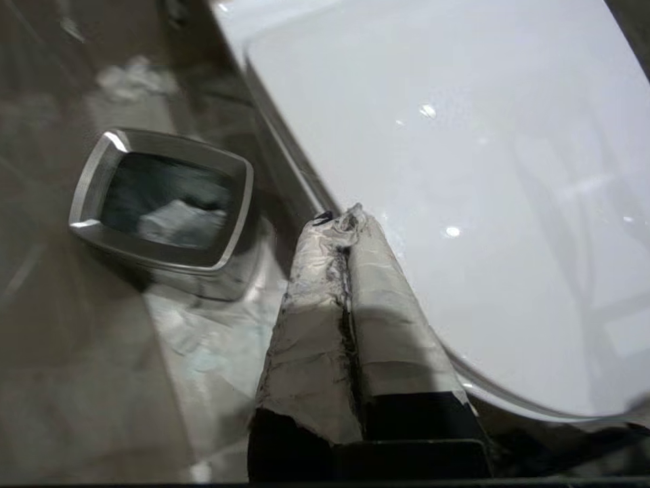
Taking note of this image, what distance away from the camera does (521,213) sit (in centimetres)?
45.0

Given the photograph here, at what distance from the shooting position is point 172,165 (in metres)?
0.653

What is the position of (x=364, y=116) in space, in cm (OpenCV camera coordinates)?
(4.3, -13.9, 48.2)

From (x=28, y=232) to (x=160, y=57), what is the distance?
0.590m

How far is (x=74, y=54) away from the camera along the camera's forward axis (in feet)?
2.747

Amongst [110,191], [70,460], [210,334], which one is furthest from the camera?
[210,334]

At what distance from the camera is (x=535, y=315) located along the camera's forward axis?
42.7cm

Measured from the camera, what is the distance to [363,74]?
1.627 ft

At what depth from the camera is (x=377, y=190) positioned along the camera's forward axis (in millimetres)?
457

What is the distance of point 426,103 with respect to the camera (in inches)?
18.94

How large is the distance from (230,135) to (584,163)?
72.9 centimetres

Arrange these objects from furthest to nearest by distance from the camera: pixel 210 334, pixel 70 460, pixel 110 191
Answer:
1. pixel 210 334
2. pixel 110 191
3. pixel 70 460

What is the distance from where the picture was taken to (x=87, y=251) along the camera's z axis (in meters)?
0.635

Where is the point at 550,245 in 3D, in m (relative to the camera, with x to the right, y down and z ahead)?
(0.222, 0.002, 0.443)

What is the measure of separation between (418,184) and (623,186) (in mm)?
209

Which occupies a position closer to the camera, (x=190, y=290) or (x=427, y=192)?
(x=427, y=192)

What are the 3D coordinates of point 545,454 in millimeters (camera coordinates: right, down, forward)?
(314, 300, 634)

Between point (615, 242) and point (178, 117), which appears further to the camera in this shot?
point (178, 117)

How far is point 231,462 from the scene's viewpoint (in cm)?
77.9

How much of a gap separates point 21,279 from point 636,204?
25.20 inches

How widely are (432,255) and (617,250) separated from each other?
182 millimetres

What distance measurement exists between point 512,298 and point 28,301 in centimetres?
49.4

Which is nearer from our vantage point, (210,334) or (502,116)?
(502,116)
